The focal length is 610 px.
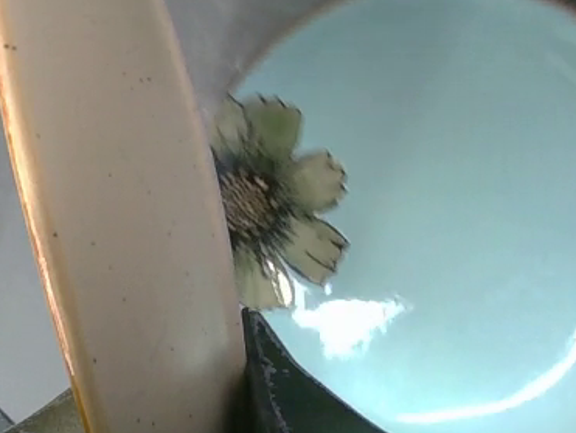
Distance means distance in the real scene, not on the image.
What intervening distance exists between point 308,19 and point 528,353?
0.148 meters

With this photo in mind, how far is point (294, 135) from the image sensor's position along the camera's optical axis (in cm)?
26.9

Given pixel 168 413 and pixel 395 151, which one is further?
pixel 395 151

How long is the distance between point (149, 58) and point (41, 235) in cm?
4.0

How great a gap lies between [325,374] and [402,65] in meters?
0.133

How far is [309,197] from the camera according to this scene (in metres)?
0.273

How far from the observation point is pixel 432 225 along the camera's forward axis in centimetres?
24.2

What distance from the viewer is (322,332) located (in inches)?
10.64

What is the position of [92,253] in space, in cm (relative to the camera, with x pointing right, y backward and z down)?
(-2.4, -7.2, 0.5)

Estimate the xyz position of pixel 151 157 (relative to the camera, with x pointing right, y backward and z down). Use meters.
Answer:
(-0.020, -0.089, -0.009)

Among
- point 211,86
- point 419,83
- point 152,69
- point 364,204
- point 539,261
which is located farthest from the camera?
point 211,86

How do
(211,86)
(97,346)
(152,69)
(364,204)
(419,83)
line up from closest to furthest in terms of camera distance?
(97,346), (152,69), (419,83), (364,204), (211,86)

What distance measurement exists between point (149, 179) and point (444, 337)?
0.593 feet

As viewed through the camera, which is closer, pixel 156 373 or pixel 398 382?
pixel 156 373

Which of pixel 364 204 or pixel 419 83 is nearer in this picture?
pixel 419 83

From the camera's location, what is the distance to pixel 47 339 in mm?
407

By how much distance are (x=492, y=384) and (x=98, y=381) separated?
193mm

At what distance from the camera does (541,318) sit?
21.7 centimetres

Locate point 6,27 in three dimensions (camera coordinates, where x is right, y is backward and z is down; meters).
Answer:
(-0.033, -0.068, -0.022)

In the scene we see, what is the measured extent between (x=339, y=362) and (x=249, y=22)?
0.516ft

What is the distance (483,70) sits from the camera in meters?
0.220

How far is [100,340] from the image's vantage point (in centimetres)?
7.1

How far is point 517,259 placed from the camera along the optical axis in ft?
0.723
